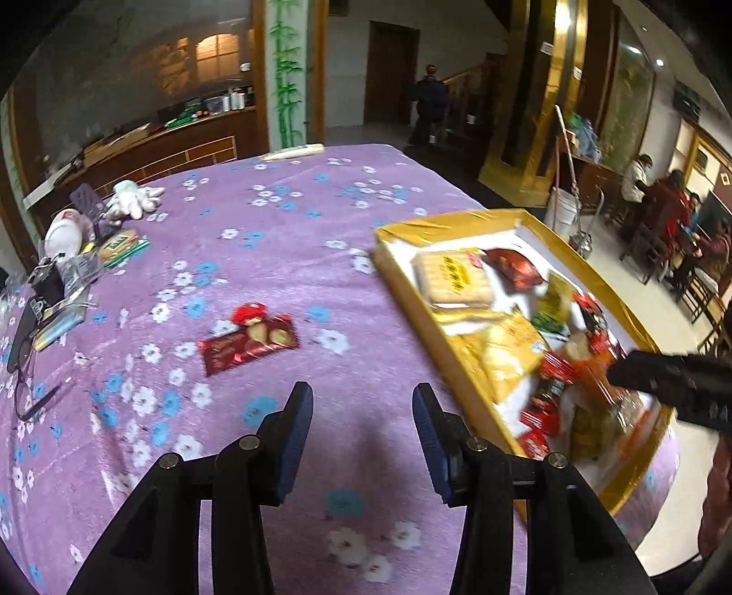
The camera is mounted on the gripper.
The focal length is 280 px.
Let me know whether the spot at pixel (515, 413) is farther from the camera than 40 centimetres.
Answer:
No
What's the camera's distance to the spot at pixel (137, 358)?
Answer:
Around 19.8 centimetres
quick q: the spot at pixel (415, 542) under 6.5 centimetres from the cam?
Answer:
No
How much distance separates the camera from the spot at pixel (333, 133)?
Answer:
Around 348.3 centimetres
